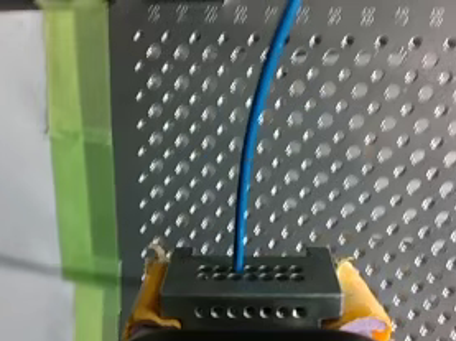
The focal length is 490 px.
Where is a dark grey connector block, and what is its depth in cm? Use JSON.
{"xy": [251, 298], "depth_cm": 11.6}
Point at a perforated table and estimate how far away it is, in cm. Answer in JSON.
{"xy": [425, 165], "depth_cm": 31.7}
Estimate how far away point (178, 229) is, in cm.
37.0
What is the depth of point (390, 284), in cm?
34.5
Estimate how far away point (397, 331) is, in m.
0.352
